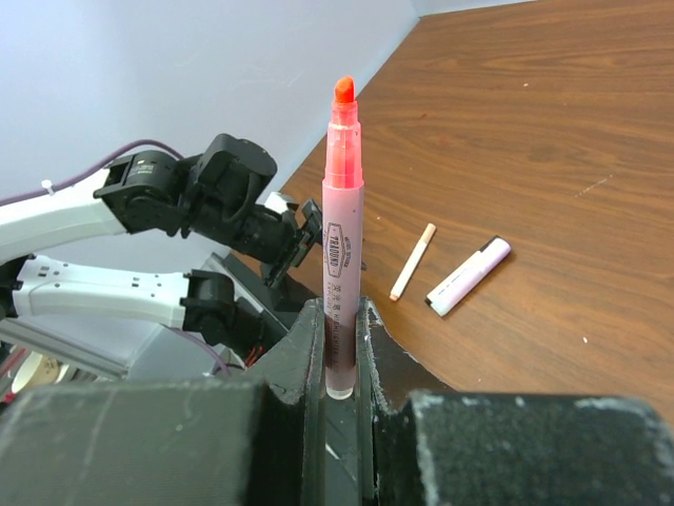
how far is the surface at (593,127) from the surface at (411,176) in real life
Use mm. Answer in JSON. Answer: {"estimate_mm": 261}
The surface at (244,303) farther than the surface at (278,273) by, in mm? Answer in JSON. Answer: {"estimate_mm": 239}
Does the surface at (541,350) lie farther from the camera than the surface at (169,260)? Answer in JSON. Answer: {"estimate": false}
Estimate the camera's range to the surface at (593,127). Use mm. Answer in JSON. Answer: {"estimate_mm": 527}
